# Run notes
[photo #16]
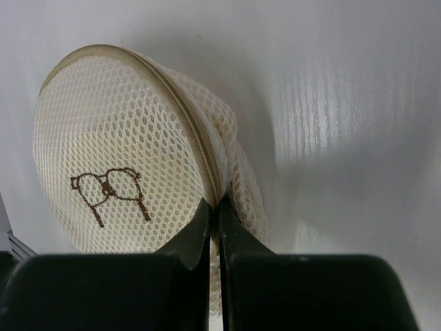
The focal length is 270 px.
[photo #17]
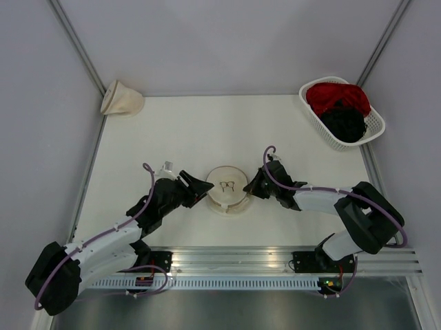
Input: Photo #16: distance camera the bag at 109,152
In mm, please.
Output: 154 millimeters
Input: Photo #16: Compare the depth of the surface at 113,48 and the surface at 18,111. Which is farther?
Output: the surface at 18,111
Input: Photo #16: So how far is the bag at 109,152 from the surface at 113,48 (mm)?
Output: 55 millimeters
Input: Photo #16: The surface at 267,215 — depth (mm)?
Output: 155 millimeters
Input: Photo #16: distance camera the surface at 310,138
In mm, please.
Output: 129 millimeters
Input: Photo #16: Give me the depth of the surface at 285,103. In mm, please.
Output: 132 millimeters
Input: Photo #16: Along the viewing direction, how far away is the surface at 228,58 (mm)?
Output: 145 millimeters
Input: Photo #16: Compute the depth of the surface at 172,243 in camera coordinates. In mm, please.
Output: 87 millimeters
